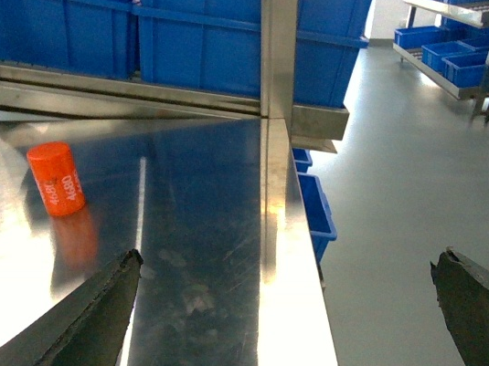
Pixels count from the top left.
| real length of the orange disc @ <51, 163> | 9 centimeters |
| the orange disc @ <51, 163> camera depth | 43 centimeters |
